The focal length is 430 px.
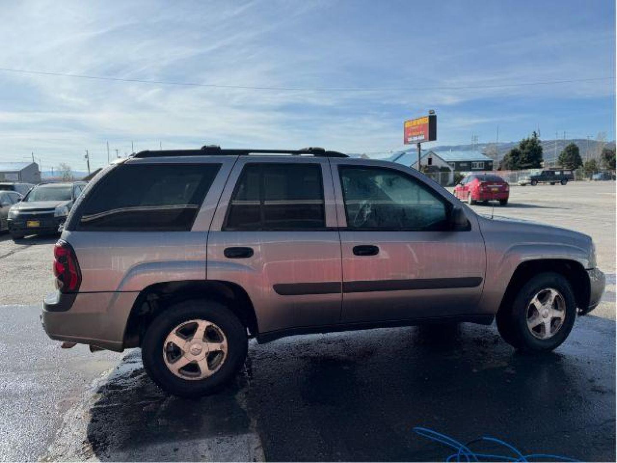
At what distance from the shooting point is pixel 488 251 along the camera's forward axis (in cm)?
386

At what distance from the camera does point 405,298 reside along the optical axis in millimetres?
3744

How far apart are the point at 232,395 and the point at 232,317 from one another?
25.1 inches

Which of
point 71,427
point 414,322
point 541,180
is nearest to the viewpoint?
point 71,427

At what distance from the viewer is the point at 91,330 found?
128 inches

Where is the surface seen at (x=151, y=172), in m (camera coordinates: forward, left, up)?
(3.45, 1.25, 0.47)

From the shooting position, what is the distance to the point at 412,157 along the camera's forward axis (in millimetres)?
76125

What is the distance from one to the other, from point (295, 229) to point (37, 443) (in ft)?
7.57

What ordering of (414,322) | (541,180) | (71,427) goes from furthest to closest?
1. (541,180)
2. (414,322)
3. (71,427)

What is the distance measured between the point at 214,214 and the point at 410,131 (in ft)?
138

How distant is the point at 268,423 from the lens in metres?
3.07

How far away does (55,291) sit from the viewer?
11.0ft

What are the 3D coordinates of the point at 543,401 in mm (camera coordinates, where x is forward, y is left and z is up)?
(3361, -1825, -1318)

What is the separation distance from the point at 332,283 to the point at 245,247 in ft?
2.55

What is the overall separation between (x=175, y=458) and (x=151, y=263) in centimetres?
135

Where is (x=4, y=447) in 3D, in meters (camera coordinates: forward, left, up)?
(2.82, 1.98, -1.41)

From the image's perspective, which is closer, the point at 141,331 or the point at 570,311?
the point at 141,331

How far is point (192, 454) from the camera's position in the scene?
2.72 meters

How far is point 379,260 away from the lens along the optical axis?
3625 mm

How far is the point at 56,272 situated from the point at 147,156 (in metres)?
1.13

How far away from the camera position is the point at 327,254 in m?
3.52

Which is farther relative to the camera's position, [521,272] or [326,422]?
[521,272]

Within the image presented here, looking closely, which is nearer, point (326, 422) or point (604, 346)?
point (326, 422)
